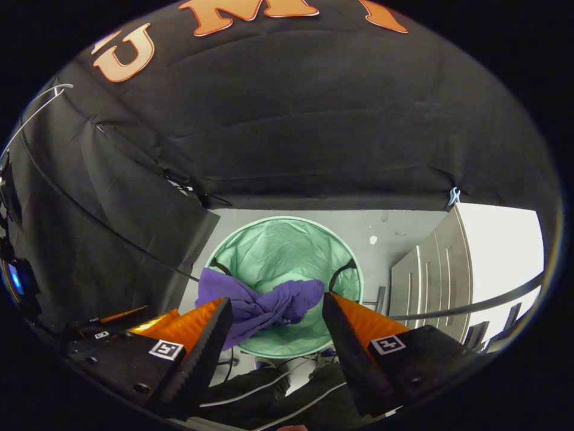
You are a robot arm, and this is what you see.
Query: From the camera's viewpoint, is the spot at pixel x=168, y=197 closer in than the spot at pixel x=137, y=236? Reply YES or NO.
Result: NO
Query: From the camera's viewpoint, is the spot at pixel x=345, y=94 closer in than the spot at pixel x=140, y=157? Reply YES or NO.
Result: YES
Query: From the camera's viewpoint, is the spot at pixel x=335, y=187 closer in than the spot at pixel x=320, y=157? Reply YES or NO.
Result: NO
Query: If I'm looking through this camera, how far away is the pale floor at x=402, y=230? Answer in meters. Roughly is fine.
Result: 0.87 meters
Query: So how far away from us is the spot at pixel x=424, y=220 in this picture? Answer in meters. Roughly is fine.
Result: 0.87 meters
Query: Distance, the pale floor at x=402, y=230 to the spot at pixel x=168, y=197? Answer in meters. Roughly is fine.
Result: 1.27 meters
